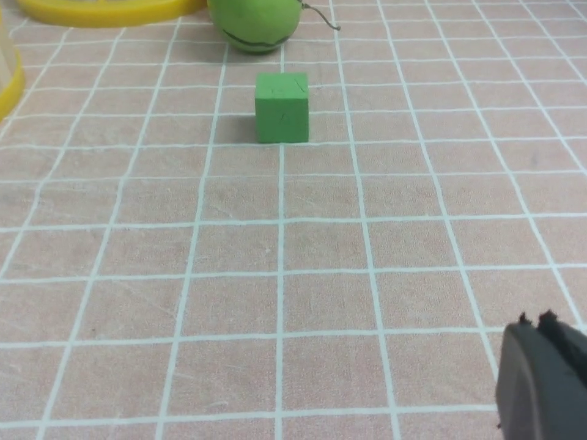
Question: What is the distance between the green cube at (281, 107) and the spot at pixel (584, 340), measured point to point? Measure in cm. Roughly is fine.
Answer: 30 centimeters

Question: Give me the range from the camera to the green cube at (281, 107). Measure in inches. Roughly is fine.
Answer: 15 inches

